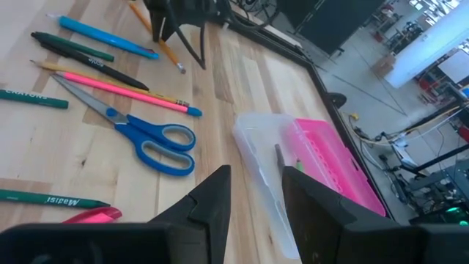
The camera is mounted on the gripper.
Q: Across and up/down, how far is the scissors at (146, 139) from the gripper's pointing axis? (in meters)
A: Move the gripper 0.114 meters left and 0.050 meters down.
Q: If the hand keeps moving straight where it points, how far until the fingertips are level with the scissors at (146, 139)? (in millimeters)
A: Something like 164 millimeters.
